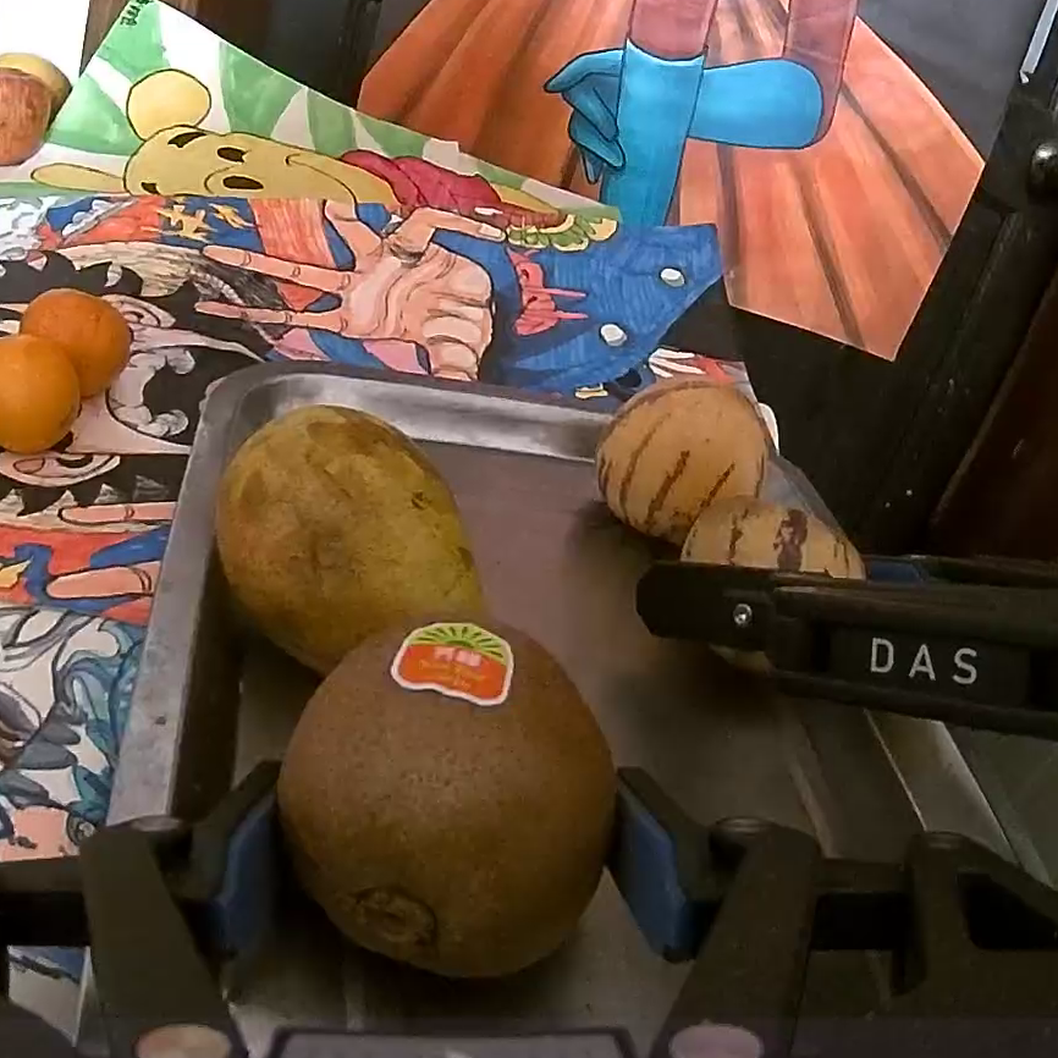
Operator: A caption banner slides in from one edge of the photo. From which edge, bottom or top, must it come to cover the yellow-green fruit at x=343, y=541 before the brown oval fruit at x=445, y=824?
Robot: Top
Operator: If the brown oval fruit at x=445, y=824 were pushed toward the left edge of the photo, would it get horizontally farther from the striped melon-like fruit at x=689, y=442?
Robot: Yes
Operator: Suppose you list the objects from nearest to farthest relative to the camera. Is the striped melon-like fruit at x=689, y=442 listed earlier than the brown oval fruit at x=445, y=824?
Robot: No
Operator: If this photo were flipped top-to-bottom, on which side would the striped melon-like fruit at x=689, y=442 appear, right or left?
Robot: Right
